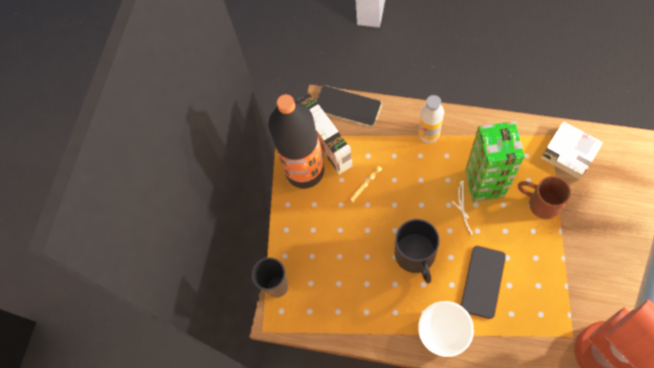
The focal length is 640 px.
From the point at (335, 152), how far is the phone seen at (349, 106)?
(A) 0.18 m
(B) 0.38 m
Answer: (A) 0.18 m
From the camera's point of view, is the box seen at (494, 161) more than 3 m away?
(A) No
(B) Yes
Answer: (A) No
Is the point at (324, 80) farther from the camera than the bottle seen at (430, 119), or is it the other way around?
(A) the bottle seen at (430, 119)
(B) the point at (324, 80)
Answer: (B) the point at (324, 80)
What's the range from the camera to the point at (616, 314)?
(A) 1.13 m
(B) 2.03 m
(C) 3.64 m
(D) 0.63 m
Answer: (A) 1.13 m
